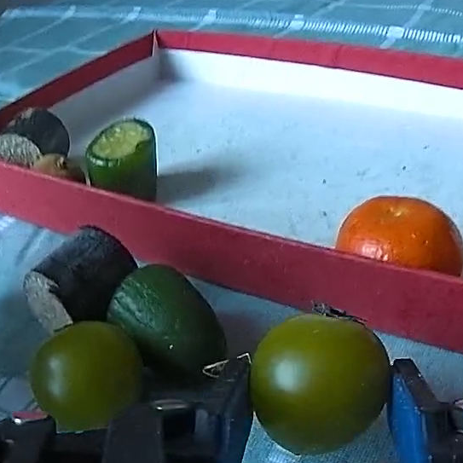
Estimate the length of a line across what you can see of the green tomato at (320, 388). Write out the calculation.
True size ≈ 2.9 cm
Opposite edges: (320, 315), (320, 453)
Size in pixels = 453 − 315 = 138 px
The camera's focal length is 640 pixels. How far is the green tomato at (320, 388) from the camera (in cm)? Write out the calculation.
Depth = focal length × true size ÷ size in pixels = 640 × 2.9 ÷ 138 = 13.4 cm
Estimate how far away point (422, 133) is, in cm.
33.4
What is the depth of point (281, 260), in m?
0.21
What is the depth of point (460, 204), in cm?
28.0
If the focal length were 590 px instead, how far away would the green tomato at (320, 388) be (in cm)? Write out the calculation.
Depth = focal length × true size ÷ size in pixels = 590 × 2.9 ÷ 138 = 12.4 cm
